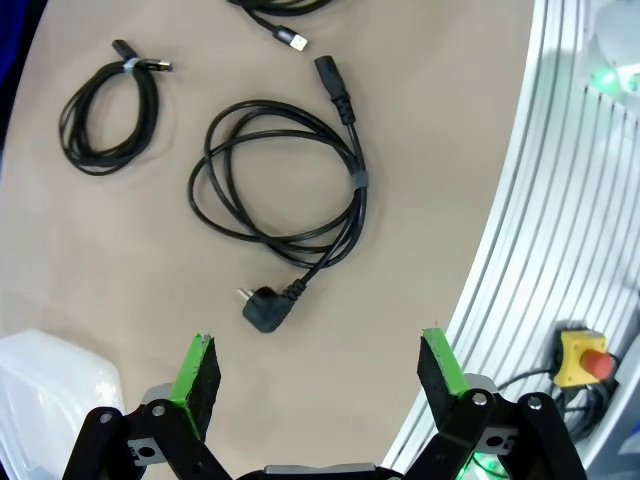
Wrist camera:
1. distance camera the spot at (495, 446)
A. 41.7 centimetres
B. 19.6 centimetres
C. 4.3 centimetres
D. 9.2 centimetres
D
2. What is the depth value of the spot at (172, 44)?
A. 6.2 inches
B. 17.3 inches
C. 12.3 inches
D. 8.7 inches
C
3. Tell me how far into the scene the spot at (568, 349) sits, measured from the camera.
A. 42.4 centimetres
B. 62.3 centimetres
A
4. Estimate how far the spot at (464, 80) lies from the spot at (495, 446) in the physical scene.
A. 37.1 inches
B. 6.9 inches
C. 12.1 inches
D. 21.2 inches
C
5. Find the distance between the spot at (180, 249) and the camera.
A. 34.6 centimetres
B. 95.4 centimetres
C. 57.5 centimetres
A
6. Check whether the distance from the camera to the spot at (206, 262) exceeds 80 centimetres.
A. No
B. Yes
A
